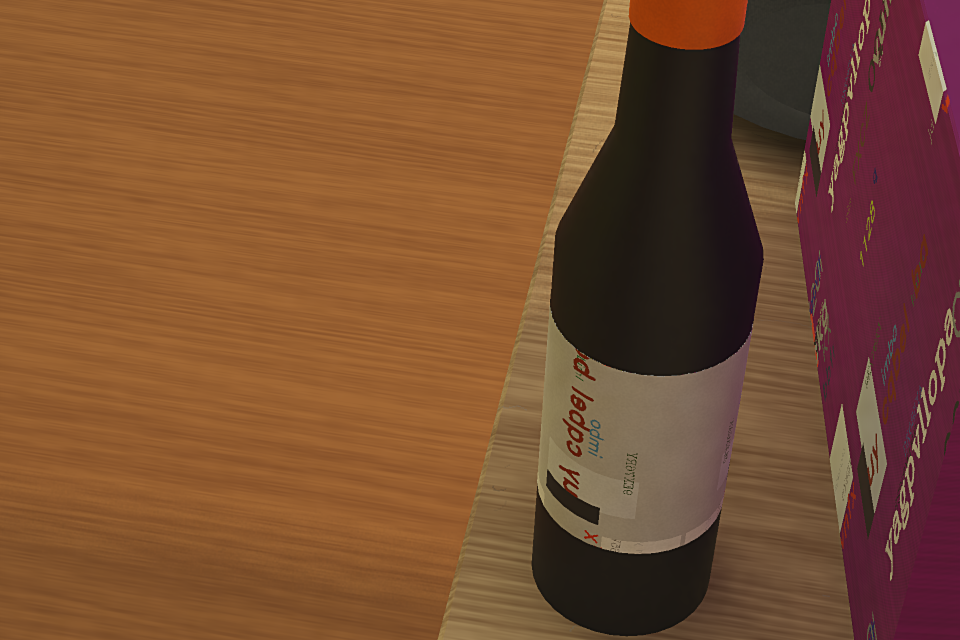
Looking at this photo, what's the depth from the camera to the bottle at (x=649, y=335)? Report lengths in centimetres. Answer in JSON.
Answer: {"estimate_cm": 51.0}
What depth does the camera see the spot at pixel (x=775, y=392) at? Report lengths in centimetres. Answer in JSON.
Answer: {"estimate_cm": 68.4}
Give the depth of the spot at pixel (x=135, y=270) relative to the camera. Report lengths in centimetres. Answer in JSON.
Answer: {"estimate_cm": 182.1}
